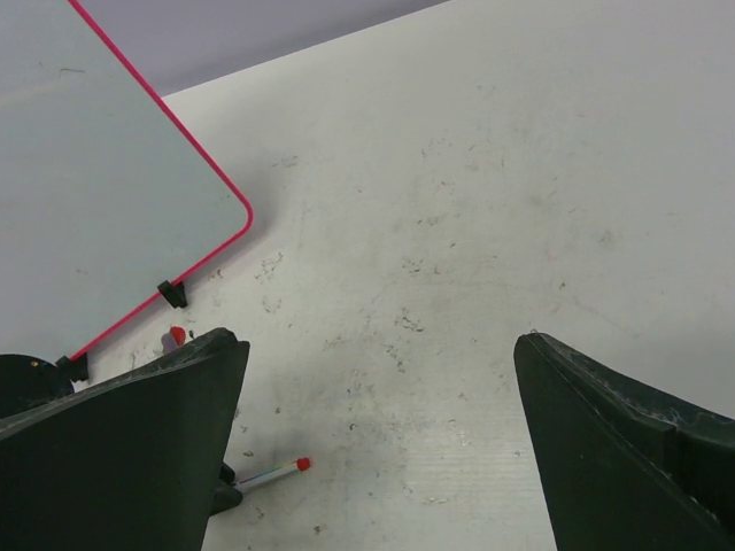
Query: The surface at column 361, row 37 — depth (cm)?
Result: I'd say 66.2 cm.
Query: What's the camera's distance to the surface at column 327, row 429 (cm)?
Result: 42.8 cm or so.
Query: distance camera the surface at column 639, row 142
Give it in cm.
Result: Estimated at 43.0 cm.
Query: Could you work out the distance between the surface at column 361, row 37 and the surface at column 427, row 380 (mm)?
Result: Close to 478 mm.
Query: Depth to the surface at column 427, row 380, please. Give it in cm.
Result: That's 41.2 cm.
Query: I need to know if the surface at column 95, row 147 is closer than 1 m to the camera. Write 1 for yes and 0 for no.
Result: 1
